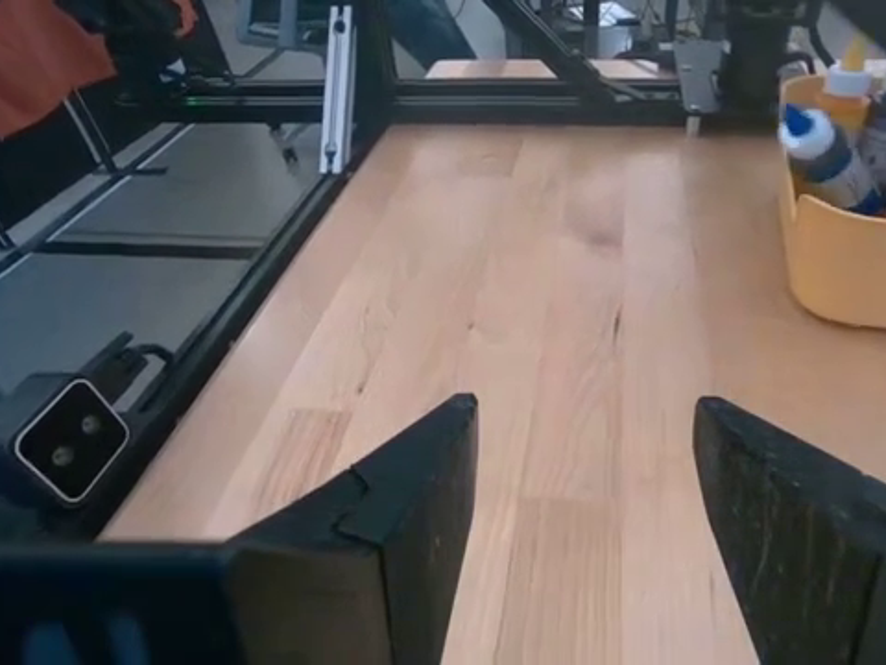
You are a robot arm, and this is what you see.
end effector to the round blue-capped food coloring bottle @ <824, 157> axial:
29 cm
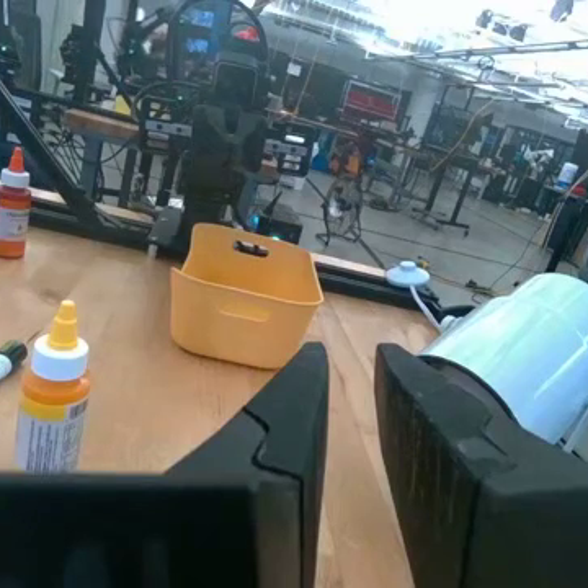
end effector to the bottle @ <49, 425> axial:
13 cm
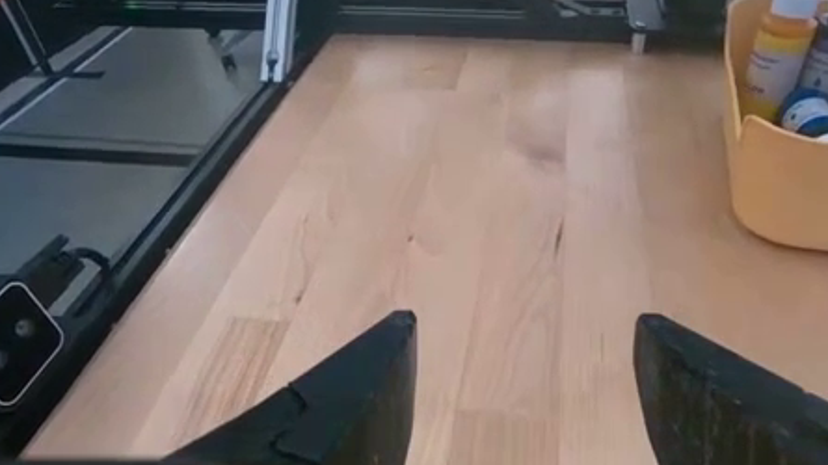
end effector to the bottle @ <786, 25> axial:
30 cm
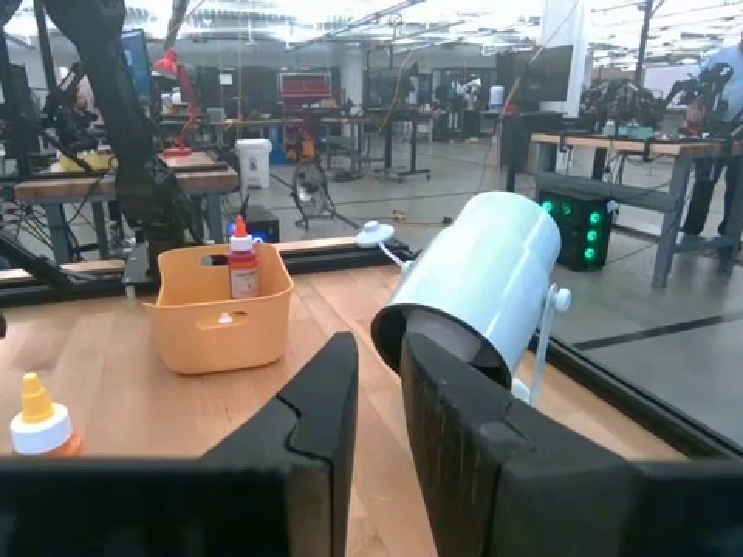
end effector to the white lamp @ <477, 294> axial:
22 cm
